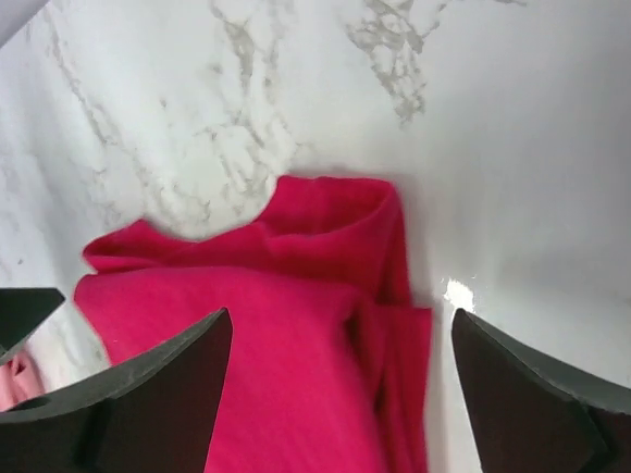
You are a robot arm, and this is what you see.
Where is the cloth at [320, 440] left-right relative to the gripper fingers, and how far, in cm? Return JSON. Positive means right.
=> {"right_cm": -1.0}
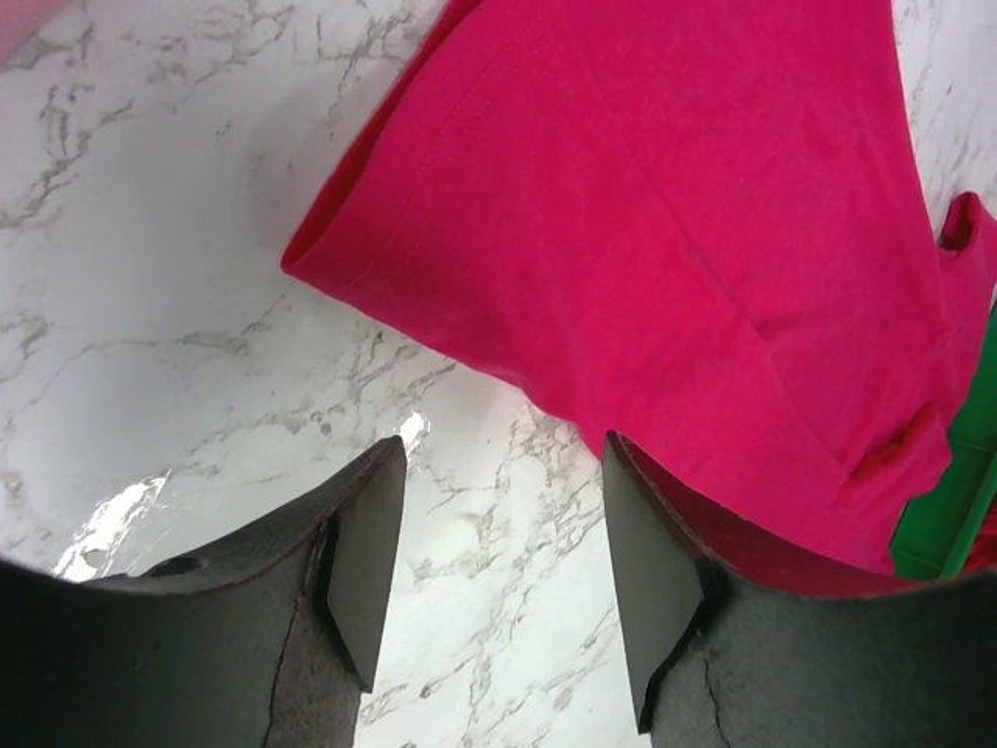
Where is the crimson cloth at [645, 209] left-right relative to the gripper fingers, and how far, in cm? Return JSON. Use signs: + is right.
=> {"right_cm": 5.4}
